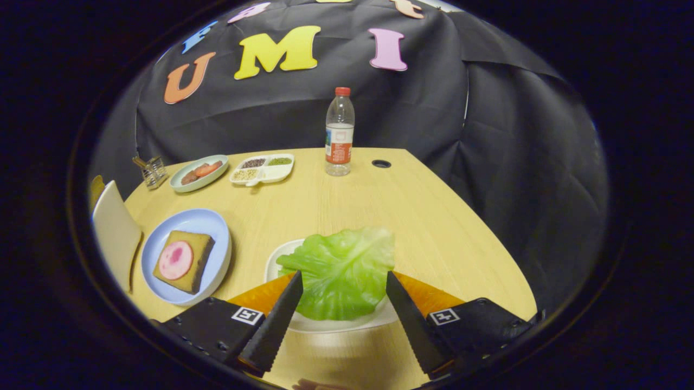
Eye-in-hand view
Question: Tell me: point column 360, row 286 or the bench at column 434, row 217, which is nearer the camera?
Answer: The closer one is point column 360, row 286.

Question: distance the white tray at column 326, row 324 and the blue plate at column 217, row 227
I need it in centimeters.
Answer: Around 22.9 centimeters.

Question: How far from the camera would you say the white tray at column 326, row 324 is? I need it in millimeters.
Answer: Estimated at 127 millimeters.

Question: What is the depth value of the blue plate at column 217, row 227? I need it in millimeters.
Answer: It's 215 millimeters away.

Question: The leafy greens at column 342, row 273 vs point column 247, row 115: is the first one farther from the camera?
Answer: no

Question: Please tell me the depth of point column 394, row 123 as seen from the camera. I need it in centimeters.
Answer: About 70.8 centimeters.

